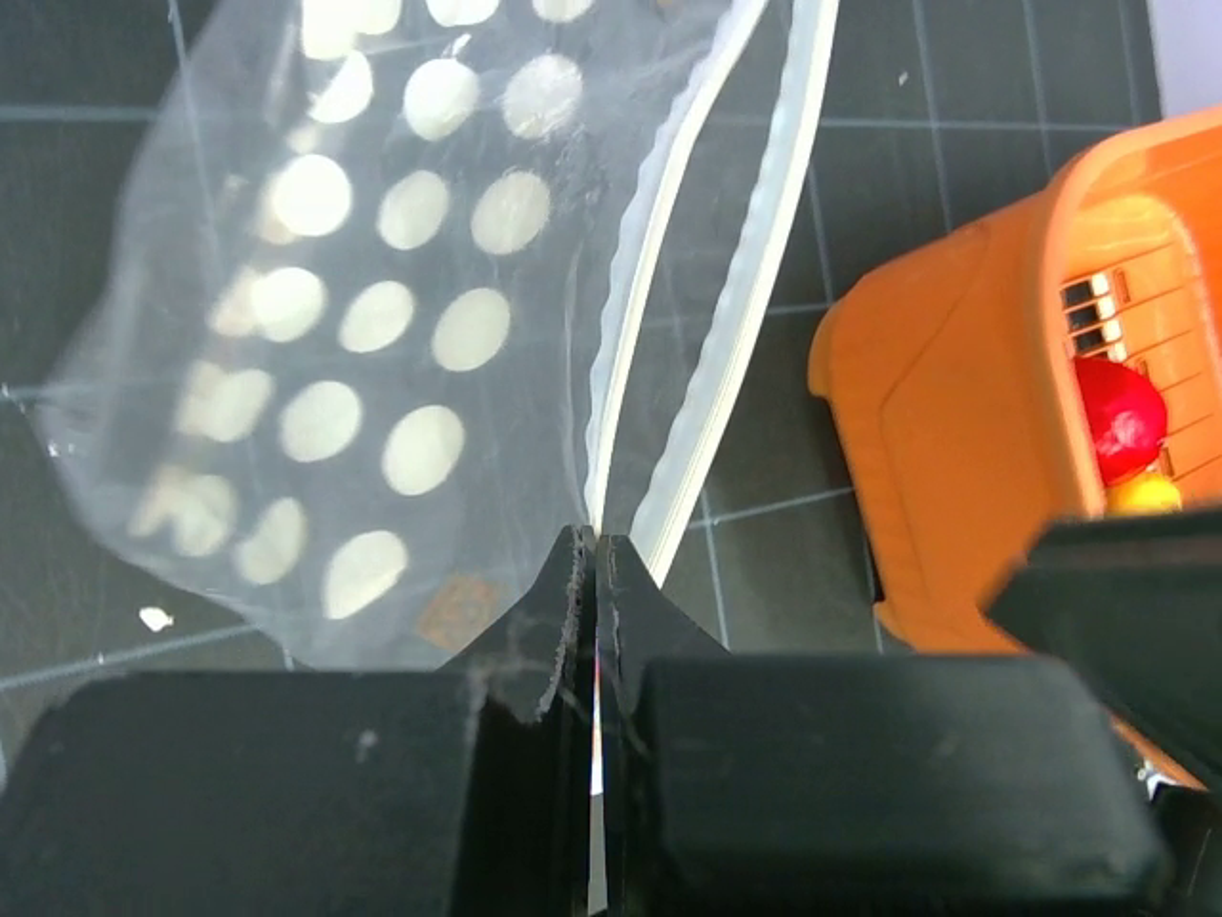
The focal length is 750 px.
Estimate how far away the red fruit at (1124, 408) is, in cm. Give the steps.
True span ≈ 6.0 cm
Edges: (1114, 364), (1139, 468)
Apparent span = √((1139 - 1114)² + (468 - 364)²) = 107 px
Distance = focal length × true span / apparent span = 750 × 6.0 / 107 = 42.1 cm
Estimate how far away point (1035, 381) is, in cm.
27.7
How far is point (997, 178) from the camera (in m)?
0.50
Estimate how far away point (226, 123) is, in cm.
31.1
